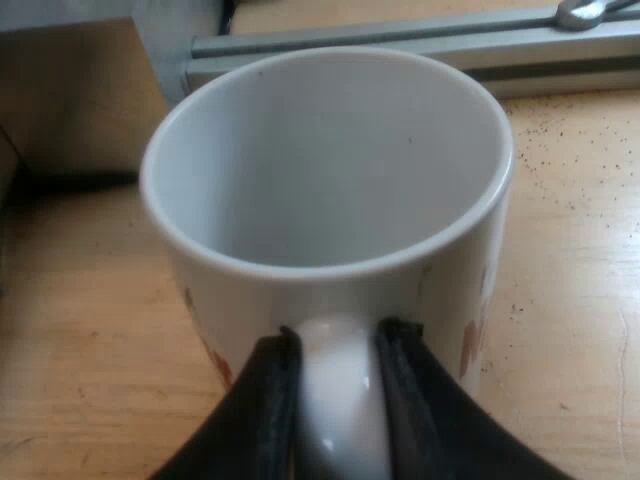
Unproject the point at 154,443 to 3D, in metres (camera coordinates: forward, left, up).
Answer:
(0.211, 0.060, -0.066)

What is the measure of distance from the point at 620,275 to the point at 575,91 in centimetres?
10.8

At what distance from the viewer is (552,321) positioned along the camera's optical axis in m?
0.221

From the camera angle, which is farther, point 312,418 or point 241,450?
point 312,418

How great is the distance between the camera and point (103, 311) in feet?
0.815

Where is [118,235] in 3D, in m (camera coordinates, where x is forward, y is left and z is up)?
(0.274, 0.094, 0.007)

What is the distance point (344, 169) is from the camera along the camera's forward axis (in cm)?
17.6

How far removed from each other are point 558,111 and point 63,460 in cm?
25.4

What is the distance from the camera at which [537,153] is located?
0.274 meters

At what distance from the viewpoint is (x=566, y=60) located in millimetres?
283

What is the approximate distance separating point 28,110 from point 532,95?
229 millimetres

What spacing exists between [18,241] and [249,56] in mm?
137

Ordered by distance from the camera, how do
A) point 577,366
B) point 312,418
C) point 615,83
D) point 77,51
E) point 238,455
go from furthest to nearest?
point 615,83 > point 77,51 > point 577,366 > point 312,418 > point 238,455

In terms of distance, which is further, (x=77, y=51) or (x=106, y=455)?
(x=77, y=51)

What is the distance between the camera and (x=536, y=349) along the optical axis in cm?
21.5

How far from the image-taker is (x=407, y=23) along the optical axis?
29.6cm

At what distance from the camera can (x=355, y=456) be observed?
0.312 ft

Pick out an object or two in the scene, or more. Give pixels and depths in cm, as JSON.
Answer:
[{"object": "mug", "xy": [330, 180], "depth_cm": 17.9}]
